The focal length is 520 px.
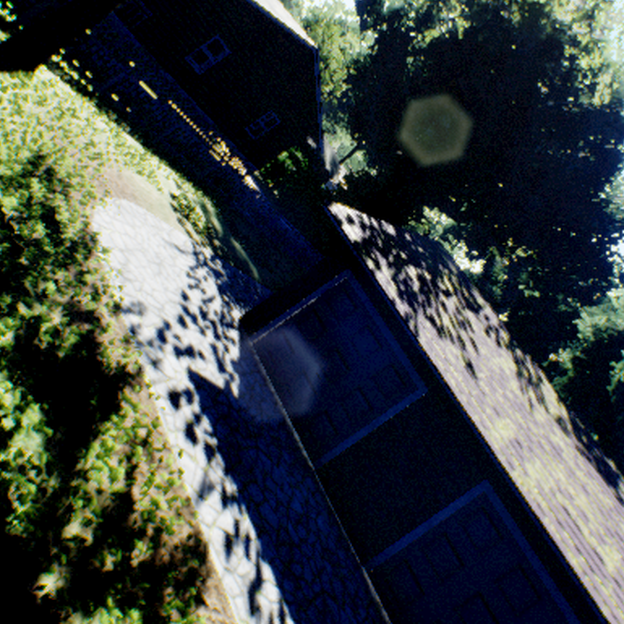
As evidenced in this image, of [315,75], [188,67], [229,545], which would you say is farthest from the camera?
[315,75]

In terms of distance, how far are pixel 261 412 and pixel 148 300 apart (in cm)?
332

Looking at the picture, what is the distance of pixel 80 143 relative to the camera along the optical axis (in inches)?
437

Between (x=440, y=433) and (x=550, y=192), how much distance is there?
105 feet

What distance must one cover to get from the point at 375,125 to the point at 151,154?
81.7ft

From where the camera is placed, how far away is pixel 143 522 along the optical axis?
6.26m

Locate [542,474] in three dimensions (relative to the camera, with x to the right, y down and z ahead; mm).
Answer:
(4522, 3097, 10247)

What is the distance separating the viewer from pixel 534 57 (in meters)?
31.5

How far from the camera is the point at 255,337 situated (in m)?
13.2

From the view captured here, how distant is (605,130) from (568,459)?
90.7 feet

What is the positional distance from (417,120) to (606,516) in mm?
27589

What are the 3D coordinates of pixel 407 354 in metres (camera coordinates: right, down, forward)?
(2.19, 0.89, 11.71)

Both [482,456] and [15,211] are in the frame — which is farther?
[482,456]

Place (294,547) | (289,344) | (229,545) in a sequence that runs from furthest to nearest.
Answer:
(289,344)
(294,547)
(229,545)

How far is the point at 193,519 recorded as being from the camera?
23.6 ft

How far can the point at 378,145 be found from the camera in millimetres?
34458

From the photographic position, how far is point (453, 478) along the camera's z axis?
10.8m

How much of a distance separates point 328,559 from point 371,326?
15.5 ft

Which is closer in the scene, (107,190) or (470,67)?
(107,190)

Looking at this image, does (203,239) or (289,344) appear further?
(203,239)

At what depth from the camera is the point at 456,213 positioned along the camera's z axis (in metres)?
43.2

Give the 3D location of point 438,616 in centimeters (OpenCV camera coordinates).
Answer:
(244, 560, 1046)

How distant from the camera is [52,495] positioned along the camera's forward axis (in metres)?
5.50
